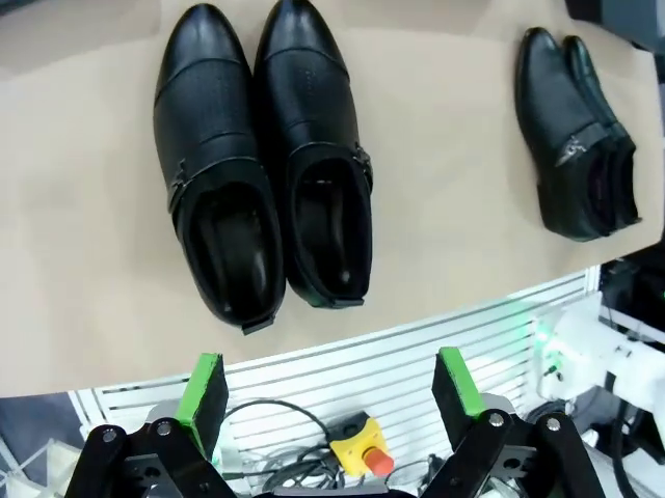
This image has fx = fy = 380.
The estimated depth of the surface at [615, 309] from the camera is 175 cm.
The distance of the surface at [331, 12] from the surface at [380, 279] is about 28 cm.
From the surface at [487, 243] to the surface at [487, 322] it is 26 cm.
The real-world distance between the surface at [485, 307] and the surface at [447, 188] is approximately 32 cm.
